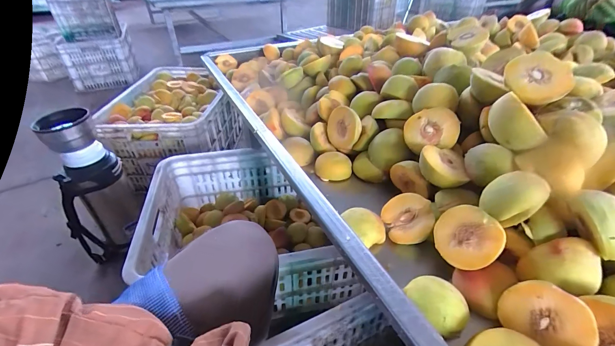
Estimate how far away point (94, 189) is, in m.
0.657
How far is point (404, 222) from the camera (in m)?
0.337
